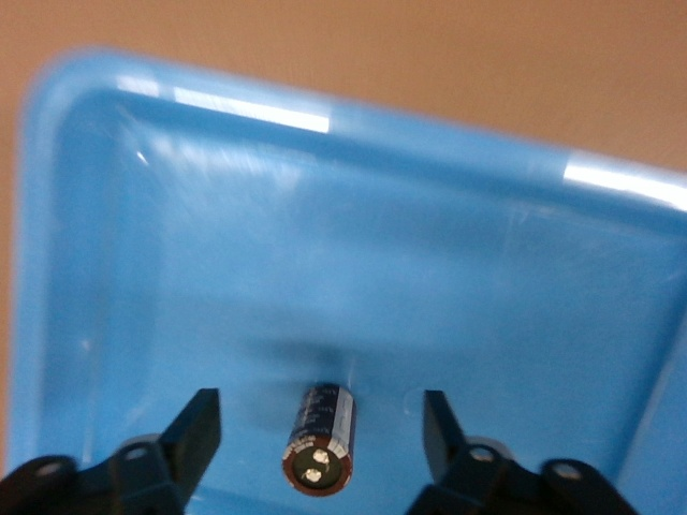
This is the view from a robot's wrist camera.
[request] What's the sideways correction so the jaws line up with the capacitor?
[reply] Around 0.001 metres to the left.
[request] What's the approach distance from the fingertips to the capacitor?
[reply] 0.007 metres along the approach axis.
